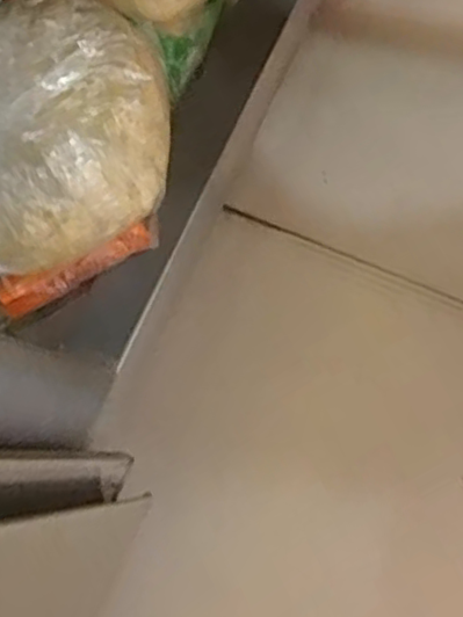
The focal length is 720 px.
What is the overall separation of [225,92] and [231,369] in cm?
33.5

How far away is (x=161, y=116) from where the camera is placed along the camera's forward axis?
532mm

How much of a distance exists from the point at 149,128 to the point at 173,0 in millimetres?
122

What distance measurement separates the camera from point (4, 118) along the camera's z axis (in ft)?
1.608

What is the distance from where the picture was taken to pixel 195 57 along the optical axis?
593mm

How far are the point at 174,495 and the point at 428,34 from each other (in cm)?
57.4

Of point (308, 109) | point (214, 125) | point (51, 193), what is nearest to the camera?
point (51, 193)

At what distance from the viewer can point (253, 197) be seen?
0.759m

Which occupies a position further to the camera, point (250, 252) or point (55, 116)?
point (250, 252)

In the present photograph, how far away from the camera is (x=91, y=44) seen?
51.6cm

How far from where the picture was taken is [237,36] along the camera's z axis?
2.040 ft

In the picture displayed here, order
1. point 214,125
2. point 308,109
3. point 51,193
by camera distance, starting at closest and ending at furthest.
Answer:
point 51,193, point 214,125, point 308,109

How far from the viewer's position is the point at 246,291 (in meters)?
0.842

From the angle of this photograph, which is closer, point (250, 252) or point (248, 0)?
point (248, 0)

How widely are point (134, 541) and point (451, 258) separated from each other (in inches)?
16.96

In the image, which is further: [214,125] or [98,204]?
[214,125]

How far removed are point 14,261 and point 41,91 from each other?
0.120 meters

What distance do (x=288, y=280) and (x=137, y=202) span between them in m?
0.351

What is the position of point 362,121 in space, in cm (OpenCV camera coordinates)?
(14.4, -20.7, 77.0)

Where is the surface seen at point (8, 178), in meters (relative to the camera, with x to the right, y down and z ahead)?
(-0.145, -0.087, 0.479)

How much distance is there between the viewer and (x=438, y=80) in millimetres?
772

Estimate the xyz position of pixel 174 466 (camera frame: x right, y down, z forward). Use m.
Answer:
(-0.058, 0.163, 0.794)

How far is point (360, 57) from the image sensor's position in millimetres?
778
